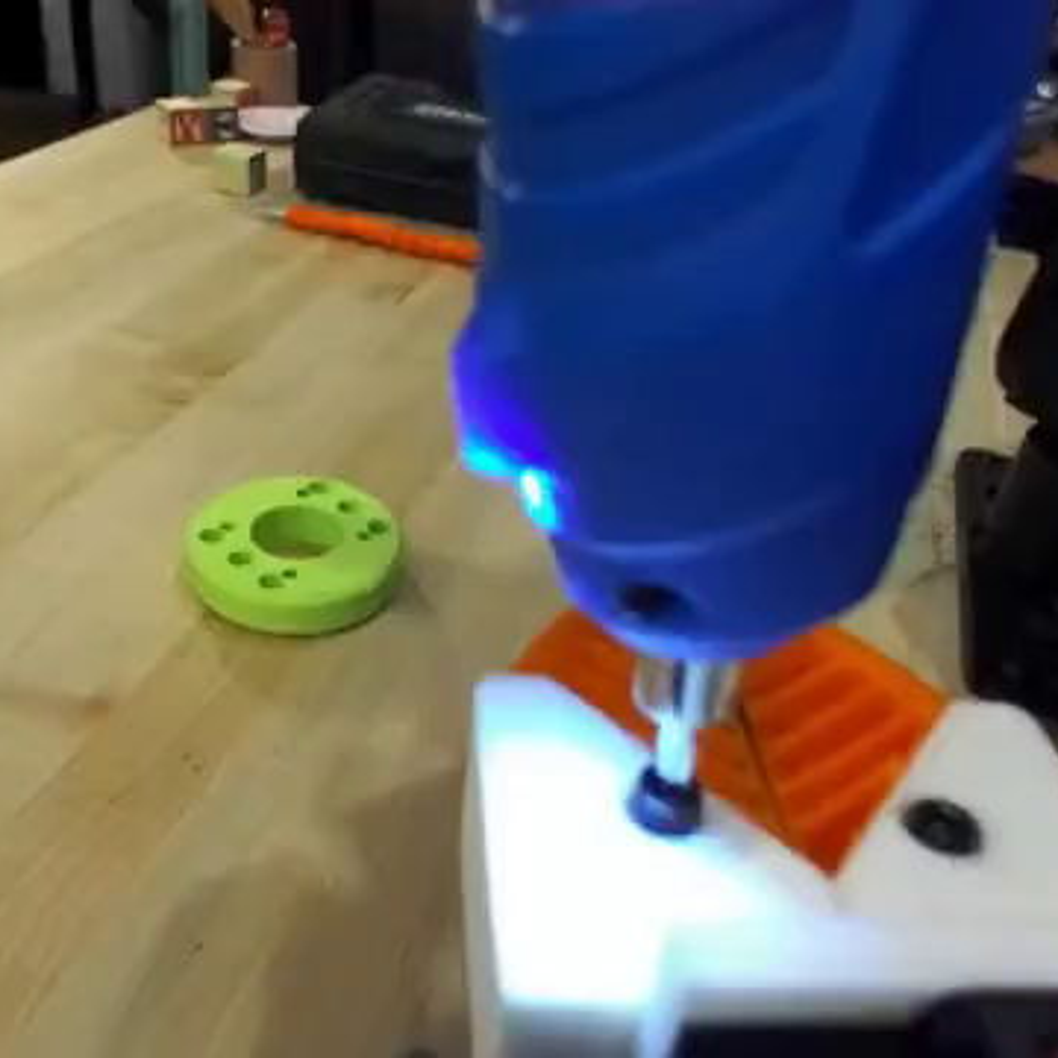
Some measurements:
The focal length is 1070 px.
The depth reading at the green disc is 456 mm.
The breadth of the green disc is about 85 mm.
